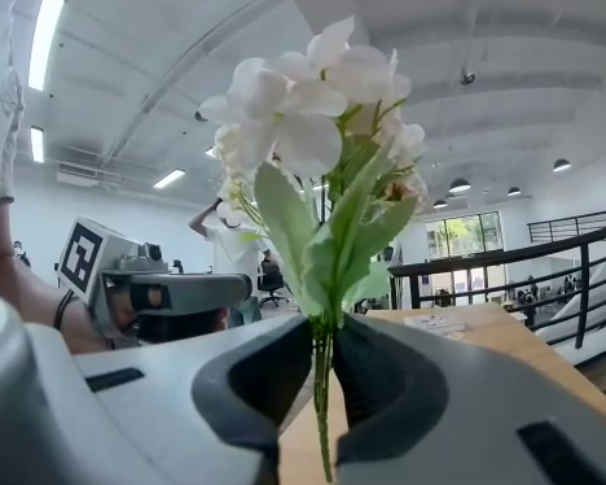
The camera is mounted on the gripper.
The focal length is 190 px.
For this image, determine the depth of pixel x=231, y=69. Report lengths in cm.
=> 199.7 centimetres.
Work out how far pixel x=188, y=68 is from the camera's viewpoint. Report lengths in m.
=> 1.791 metres.
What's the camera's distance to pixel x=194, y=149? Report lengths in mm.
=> 4042 millimetres.
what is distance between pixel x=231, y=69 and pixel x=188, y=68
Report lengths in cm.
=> 57.3 centimetres.
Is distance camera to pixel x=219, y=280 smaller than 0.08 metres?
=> No.
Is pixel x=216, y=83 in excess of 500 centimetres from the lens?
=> No.
